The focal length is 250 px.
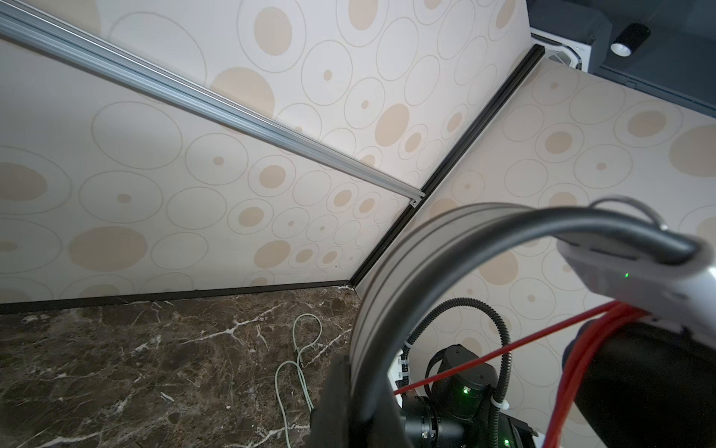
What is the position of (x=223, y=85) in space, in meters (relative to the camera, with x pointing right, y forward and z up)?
(-0.204, 0.390, 0.202)

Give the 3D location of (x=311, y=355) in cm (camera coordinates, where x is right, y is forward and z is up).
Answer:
(-11.5, 65.9, -32.2)

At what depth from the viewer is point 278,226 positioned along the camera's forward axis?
0.652 meters

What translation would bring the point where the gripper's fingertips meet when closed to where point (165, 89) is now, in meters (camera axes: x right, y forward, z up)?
(-0.252, 0.238, 0.218)

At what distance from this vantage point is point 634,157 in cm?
58.9

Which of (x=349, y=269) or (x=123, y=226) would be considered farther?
(x=349, y=269)

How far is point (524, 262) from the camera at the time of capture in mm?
703

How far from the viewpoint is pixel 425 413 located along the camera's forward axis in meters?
0.318

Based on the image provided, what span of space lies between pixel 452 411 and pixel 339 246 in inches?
23.76

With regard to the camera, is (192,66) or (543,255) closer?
(192,66)

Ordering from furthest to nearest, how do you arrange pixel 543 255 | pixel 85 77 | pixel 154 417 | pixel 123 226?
pixel 543 255
pixel 123 226
pixel 154 417
pixel 85 77

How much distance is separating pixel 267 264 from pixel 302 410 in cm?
35.4

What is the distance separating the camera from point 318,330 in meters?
0.738

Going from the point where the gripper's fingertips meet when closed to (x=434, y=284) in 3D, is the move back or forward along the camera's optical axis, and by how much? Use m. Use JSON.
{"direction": "back", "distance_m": 0.032}

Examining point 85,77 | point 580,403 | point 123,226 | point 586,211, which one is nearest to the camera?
point 586,211

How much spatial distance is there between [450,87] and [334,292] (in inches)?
27.44

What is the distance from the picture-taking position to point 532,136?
2.387ft

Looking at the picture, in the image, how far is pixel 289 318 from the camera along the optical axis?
0.707 metres

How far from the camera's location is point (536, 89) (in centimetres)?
73.4

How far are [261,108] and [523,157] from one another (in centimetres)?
72.3

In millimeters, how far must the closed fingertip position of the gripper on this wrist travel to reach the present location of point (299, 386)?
586

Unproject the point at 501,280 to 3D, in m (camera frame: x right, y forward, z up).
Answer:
(0.431, 0.734, -0.153)

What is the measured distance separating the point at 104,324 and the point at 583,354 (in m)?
0.665

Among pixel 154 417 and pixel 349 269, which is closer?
pixel 154 417

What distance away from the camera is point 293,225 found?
681 mm

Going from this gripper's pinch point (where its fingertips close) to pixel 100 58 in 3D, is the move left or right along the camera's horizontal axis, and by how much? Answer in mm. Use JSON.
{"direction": "left", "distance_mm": 290}

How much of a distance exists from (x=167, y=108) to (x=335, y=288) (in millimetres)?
700
